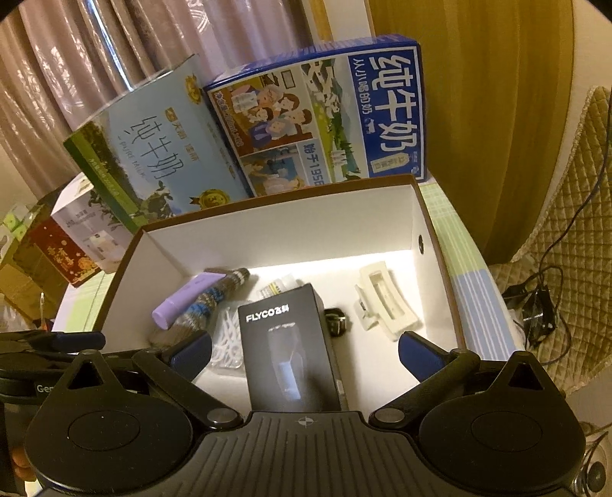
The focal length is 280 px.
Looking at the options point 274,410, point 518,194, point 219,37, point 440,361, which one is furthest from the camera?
point 219,37

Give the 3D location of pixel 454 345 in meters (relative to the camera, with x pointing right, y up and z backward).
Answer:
(0.101, -0.055, -0.170)

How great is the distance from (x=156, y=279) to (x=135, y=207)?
0.124m

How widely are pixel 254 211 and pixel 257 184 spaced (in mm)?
138

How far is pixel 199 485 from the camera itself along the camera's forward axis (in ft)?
0.115

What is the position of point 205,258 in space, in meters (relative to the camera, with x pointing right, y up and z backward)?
(-0.139, 0.008, -0.377)

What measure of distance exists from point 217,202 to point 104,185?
0.181 meters

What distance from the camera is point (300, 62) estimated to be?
0.282 m

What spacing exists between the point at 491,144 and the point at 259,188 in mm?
489

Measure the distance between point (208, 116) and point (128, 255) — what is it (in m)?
0.205

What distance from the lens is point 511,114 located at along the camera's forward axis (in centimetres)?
42.0

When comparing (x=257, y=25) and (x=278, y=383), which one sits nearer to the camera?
(x=278, y=383)

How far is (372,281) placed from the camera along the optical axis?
30.7 centimetres

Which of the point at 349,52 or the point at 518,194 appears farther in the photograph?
the point at 518,194

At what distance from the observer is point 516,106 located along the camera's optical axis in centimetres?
40.4

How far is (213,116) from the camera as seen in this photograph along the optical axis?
1.089ft

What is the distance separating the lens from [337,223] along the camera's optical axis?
316mm

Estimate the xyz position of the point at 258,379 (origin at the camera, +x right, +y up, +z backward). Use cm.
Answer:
(-4.3, -10.3, -23.8)

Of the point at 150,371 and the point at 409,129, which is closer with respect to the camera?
the point at 150,371

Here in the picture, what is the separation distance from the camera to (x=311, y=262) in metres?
0.373

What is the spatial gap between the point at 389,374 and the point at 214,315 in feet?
0.671

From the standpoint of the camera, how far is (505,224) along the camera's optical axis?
673mm

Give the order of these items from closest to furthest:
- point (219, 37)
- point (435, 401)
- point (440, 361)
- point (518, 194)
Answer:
1. point (435, 401)
2. point (440, 361)
3. point (518, 194)
4. point (219, 37)
